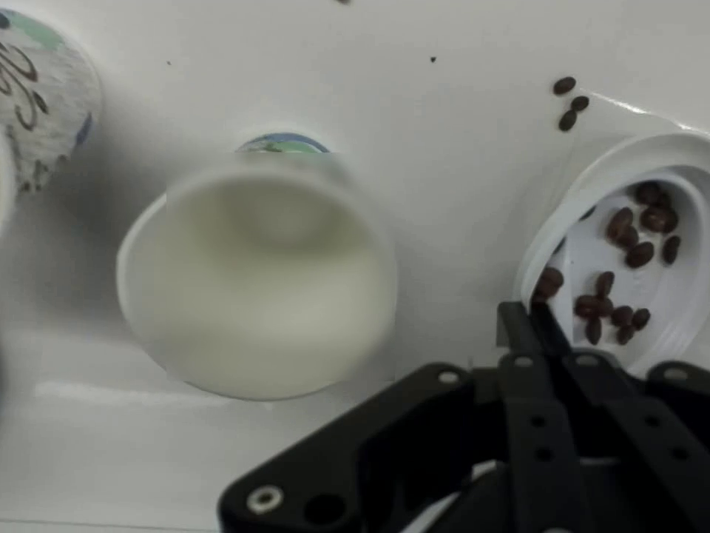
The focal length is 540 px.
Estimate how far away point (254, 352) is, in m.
0.21
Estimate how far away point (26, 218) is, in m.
0.27
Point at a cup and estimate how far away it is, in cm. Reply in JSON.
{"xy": [257, 261], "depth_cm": 26.6}
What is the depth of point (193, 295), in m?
0.21
